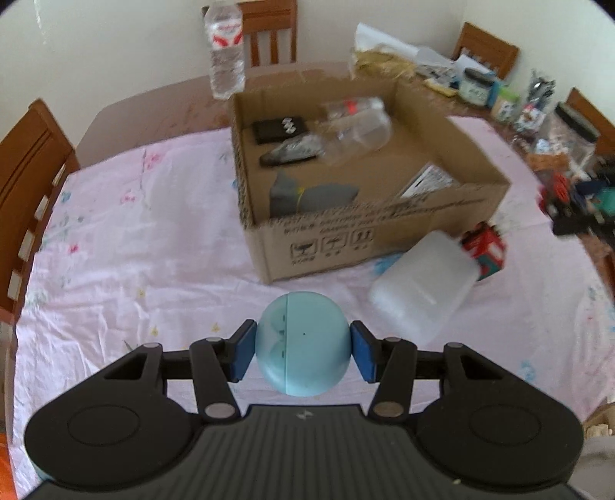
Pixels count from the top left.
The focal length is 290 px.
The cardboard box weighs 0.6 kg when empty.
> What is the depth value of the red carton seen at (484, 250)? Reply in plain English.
Estimated at 0.204 m.
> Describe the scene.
A table covered with a pale floral cloth holds an open cardboard box with several items inside, with a white plastic container and a small red box beside it. A clear bottle, jars and other clutter stand towards the back, with wooden chairs around the table. A black gripper holds a round, pale blue object in the foreground.
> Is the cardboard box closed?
No, it's open.
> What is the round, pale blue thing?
It is a smooth, round object like a ball or lid, held in the gripper.
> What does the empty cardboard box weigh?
The empty cardboard box weighs 0.6 kg.
